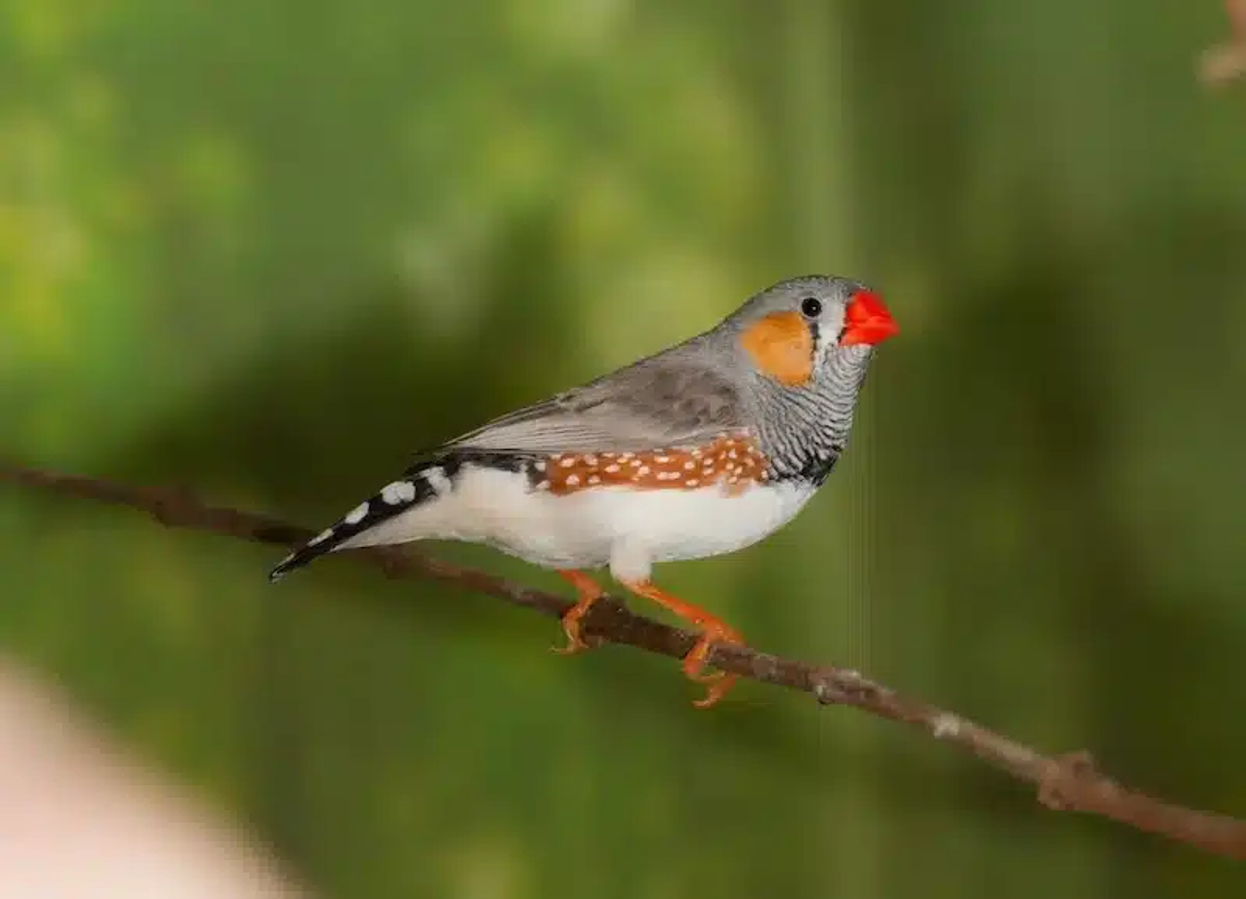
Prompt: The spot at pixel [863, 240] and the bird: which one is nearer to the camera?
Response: bird

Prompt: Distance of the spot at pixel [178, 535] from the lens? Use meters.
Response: 0.318

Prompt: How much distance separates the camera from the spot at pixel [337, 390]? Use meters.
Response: 0.337

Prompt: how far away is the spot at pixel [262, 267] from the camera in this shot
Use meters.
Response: 0.332

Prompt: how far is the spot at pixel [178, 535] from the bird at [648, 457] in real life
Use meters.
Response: 0.072

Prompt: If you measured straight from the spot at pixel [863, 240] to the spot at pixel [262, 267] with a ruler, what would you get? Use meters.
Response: 0.118

